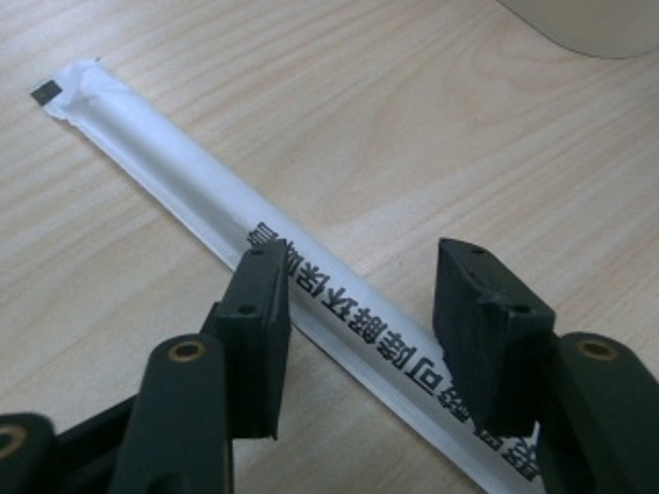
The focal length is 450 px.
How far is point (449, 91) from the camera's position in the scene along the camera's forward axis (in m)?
0.14

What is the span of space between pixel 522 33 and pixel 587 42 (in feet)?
0.07

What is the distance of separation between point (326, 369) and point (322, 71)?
0.313 feet

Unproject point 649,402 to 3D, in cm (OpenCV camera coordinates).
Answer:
(4.1, 2.0, 5.7)

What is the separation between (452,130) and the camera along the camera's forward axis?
137 millimetres

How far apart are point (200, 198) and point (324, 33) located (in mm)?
75

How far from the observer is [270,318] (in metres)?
0.07

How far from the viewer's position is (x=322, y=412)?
0.340 feet

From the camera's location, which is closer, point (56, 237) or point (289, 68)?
point (56, 237)

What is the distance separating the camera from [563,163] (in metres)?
0.13

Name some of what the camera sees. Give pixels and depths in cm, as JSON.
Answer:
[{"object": "straw", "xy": [200, 196], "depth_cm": 12.3}]

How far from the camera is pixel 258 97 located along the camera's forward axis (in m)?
0.14

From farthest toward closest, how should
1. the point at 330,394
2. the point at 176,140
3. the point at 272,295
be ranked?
the point at 176,140 > the point at 330,394 > the point at 272,295

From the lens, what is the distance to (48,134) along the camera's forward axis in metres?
0.14

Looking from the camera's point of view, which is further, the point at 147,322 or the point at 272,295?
the point at 147,322

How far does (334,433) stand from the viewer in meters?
0.10

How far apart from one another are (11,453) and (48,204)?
0.306ft

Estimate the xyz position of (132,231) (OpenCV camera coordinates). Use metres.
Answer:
(-0.054, -0.004, 0.122)
